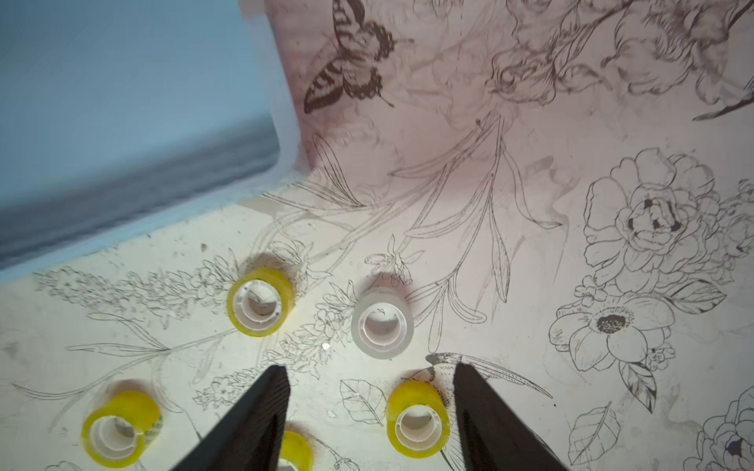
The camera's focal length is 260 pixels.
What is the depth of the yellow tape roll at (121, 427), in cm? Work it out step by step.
Actual size ~ 4.6 cm
Opposite edges: (101, 407), (143, 450)
Size in pixels = sqrt((143 - 101)**2 + (450 - 407)**2) = 60 px
Depth = focal length * actual size / size in pixels = 260 * 4.6 / 60 = 19.9 cm
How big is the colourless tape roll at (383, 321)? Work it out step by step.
Actual size ~ 4.7 cm
Opposite edges: (364, 351), (400, 297)
Size in pixels = sqrt((400 - 364)**2 + (351 - 297)**2) = 65 px
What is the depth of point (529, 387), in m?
0.220
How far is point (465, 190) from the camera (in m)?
0.205
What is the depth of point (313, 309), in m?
0.214
